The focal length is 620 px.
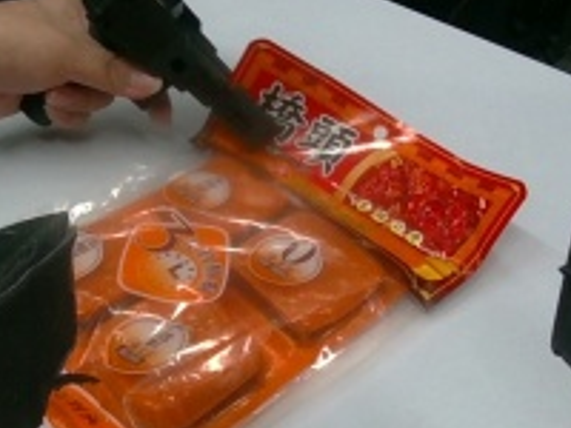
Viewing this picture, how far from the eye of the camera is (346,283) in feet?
0.98

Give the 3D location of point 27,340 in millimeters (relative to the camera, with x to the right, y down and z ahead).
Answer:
(-33, 16, 78)

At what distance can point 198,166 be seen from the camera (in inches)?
14.69

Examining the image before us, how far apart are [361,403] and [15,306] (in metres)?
0.21

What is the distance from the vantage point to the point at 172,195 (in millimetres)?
339

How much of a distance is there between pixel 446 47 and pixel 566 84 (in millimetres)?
99

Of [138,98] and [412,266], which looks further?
[138,98]

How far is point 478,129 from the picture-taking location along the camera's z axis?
0.43 metres

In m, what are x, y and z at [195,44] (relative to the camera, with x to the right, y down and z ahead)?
(-0.051, -0.095, 0.348)

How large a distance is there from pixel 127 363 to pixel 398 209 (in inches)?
6.55

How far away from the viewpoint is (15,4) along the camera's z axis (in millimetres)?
337

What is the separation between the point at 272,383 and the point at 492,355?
10.4cm

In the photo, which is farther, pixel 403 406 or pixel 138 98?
pixel 138 98

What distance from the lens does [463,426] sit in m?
0.26

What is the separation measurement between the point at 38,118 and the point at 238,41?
0.20m

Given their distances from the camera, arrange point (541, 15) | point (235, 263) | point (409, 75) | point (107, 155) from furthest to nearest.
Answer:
point (541, 15)
point (409, 75)
point (107, 155)
point (235, 263)

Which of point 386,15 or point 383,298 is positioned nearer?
point 383,298

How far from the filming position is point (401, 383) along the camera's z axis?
0.904 feet

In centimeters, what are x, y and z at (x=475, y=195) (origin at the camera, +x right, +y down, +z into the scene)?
(10.0, -1.0, 33.6)

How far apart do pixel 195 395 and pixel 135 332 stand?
0.04 m

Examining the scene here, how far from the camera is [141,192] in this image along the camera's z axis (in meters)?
0.37

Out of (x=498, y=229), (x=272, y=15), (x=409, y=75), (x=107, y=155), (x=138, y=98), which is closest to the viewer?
(x=498, y=229)

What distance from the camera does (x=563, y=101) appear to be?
0.47 m
